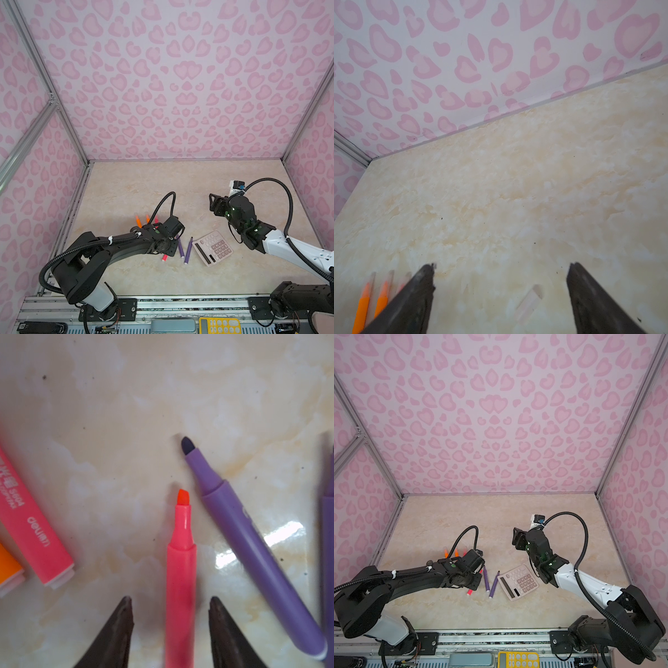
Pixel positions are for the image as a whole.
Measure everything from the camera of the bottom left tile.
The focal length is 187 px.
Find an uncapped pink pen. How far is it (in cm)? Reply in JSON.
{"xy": [180, 565], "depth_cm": 9.0}
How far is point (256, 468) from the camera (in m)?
0.096
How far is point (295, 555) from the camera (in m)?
0.102
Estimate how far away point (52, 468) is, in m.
0.097
